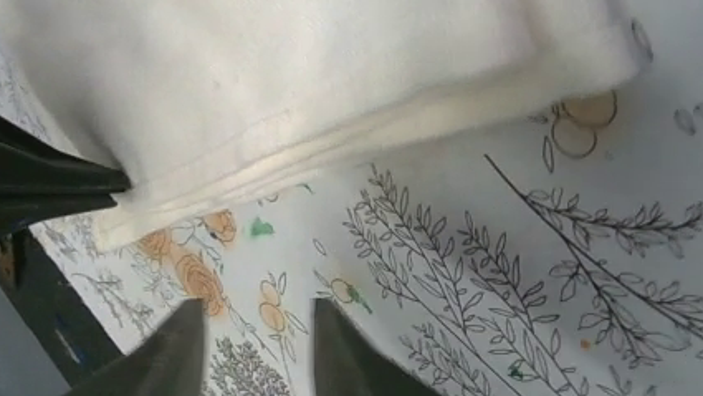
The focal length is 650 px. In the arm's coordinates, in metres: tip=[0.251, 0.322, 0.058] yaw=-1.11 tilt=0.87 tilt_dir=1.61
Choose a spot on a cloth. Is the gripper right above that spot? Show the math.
Cloth: at (242, 7)
Where the gripper would land: (379, 242)
Gap right in the picture ≈ -0.049 m
Gap up in the picture ≈ 0.054 m
Picture right, in the arm's axes = (cos(yaw), sin(yaw)) = (cos(-1.11), sin(-1.11)) = (0.445, -0.896)
Picture up, in the arm's axes = (-sin(yaw), cos(yaw)) = (0.896, 0.445)
Move = gap right * picture right + gap up * picture up = -0.049 * (0.445, -0.896) + 0.054 * (0.896, 0.445) = (0.027, 0.068) m
Target = tip + move = (0.251, 0.322) + (0.027, 0.068) = (0.278, 0.390) m
Distance to move = sqrt(0.027^2 + 0.068^2) = 0.073 m
Lined up (within 0.02 m)? 0.073 >= 0.02, so no
